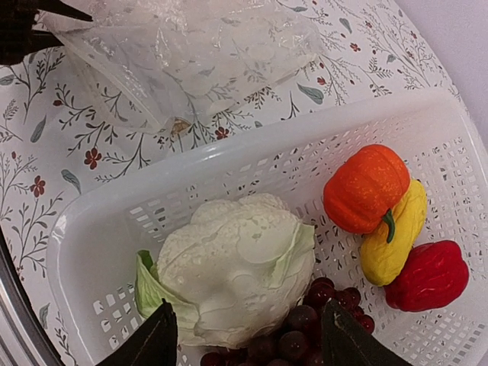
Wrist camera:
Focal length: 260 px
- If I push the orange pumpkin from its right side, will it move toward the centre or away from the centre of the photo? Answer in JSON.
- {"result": "toward the centre"}
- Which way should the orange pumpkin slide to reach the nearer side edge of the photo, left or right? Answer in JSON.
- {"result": "right"}
